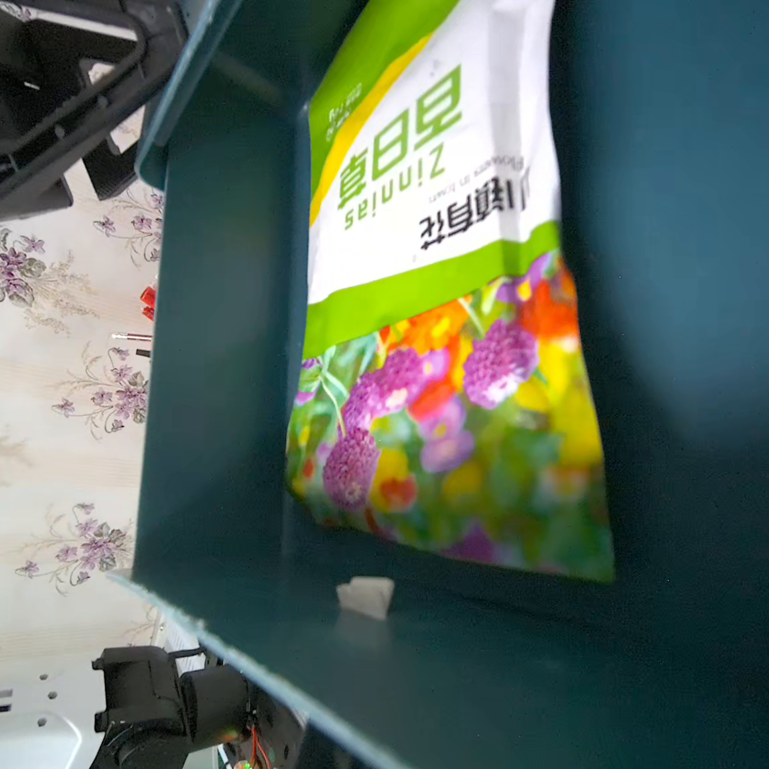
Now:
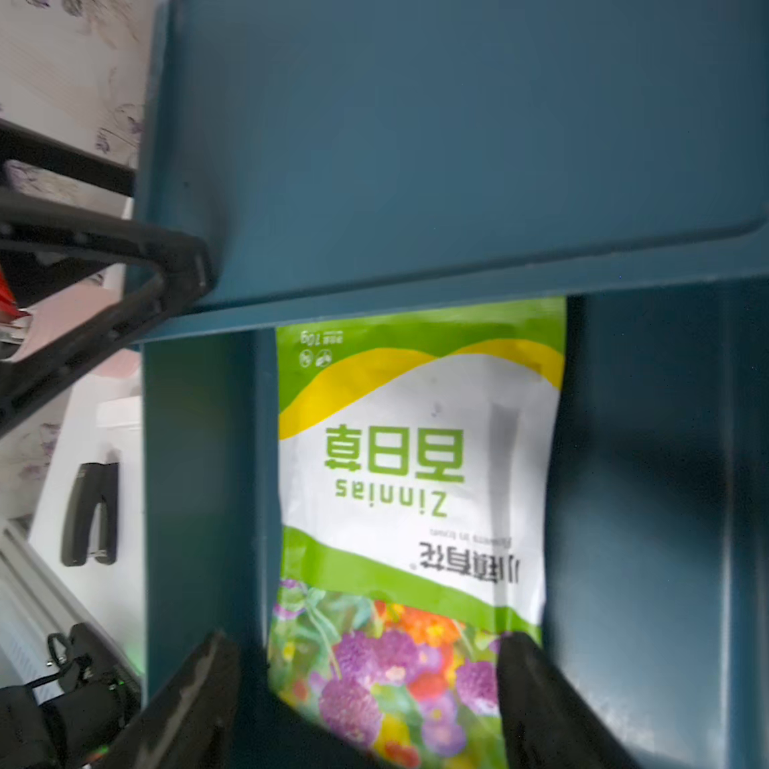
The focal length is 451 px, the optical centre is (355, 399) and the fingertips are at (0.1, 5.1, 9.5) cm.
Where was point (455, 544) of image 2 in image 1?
[456, 198]
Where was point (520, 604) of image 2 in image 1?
[533, 222]
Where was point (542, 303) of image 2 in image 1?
out of view
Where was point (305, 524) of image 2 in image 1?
[321, 289]
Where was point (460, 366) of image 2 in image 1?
[458, 9]
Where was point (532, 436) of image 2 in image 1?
[538, 18]
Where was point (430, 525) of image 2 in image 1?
[429, 192]
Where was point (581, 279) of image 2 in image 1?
out of view
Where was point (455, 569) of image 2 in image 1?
[458, 229]
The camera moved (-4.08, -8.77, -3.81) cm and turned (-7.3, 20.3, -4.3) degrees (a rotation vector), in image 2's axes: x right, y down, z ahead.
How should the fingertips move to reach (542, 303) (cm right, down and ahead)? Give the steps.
Same point in image 1: out of view, so can't triangulate
Depth ≈ 14.5 cm
Right of the camera ≈ 6.0 cm
Down from the camera ≈ -2.9 cm
Offset = (right, down, depth) - fingertips = (6.0, -2.9, 14.5) - (0.1, 5.1, 9.5) = (5.9, -8.0, 5.0) cm
Between the fingers? no
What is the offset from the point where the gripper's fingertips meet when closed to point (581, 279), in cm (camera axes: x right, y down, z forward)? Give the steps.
Same point in image 1: out of view, so can't triangulate
Depth ≈ 8.3 cm
Right of the camera = (x - centre x) · depth / focal length = (581 - 355) · 8.3 / 451 = 4.2 cm
Down from the camera = (y - centre y) · depth / focal length = (279 - 399) · 8.3 / 451 = -2.2 cm
Offset = (right, down, depth) - fingertips = (4.2, -2.2, 8.3) - (0.1, 5.1, 9.5) = (4.1, -7.3, -1.2) cm
Between the fingers? no
